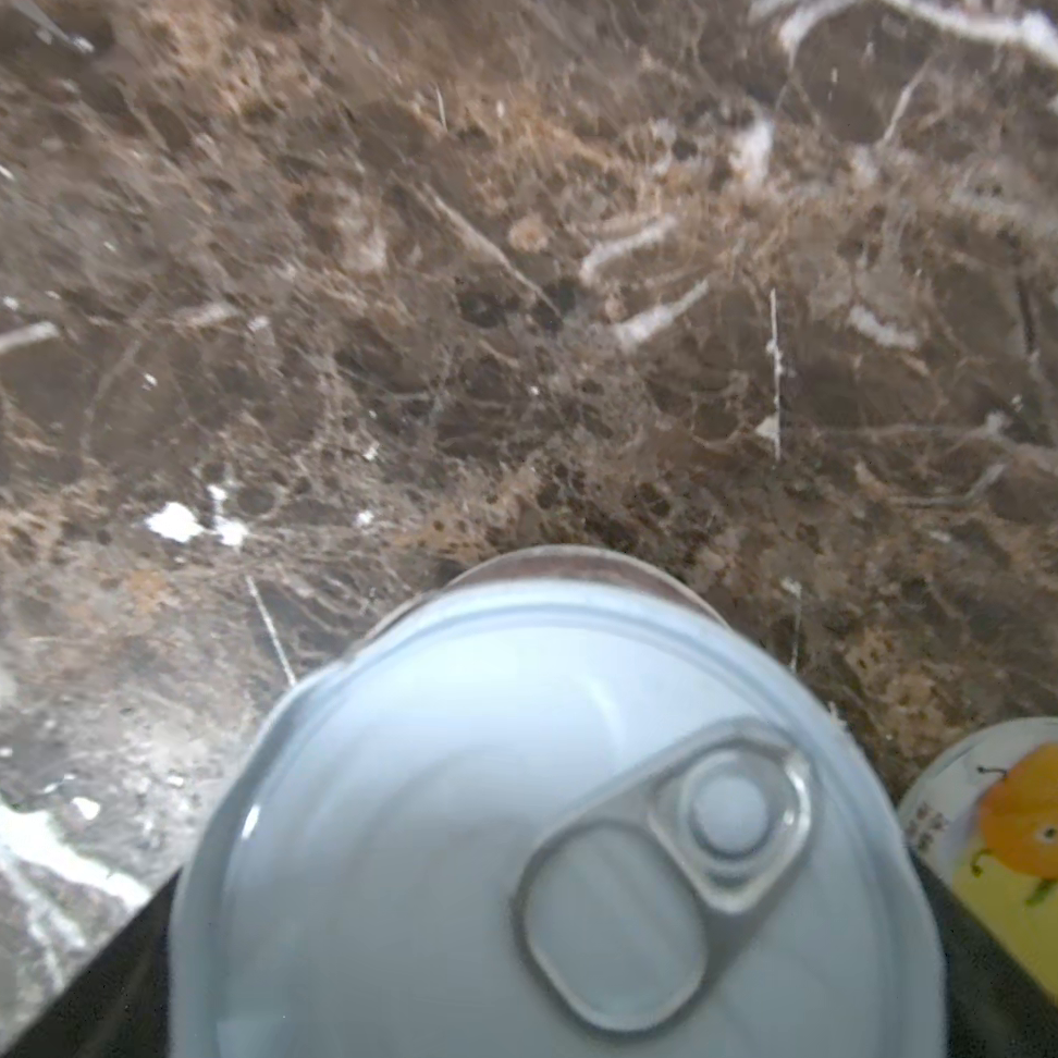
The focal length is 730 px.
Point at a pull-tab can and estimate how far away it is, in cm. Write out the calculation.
Location: (425, 948)
Opposite edges: (206, 828), (899, 828)
Apparent span = 899 − 206 = 693 px
Actual span ≈ 6.7 cm
Depth = focal length × actual span / apparent span = 730 × 6.7 / 693 = 7.1 cm
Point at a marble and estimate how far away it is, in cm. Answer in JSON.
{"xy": [410, 186], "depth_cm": 16.3}
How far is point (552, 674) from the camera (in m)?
0.070
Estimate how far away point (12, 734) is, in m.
0.154
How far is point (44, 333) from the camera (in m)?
0.161
